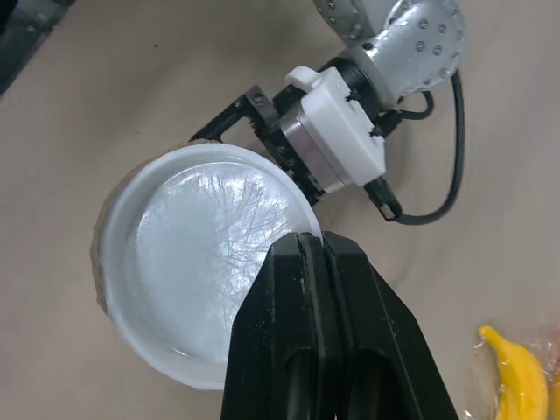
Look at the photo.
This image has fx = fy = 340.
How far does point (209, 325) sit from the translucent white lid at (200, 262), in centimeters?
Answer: 1.9 centimeters
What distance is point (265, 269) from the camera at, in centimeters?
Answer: 7.4 centimeters
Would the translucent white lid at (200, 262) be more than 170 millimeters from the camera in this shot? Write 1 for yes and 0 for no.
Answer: 0
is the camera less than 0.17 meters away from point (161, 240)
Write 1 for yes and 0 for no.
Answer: 1
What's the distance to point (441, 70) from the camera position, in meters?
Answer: 0.199 meters
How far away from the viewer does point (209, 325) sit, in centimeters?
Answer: 10.5 centimeters
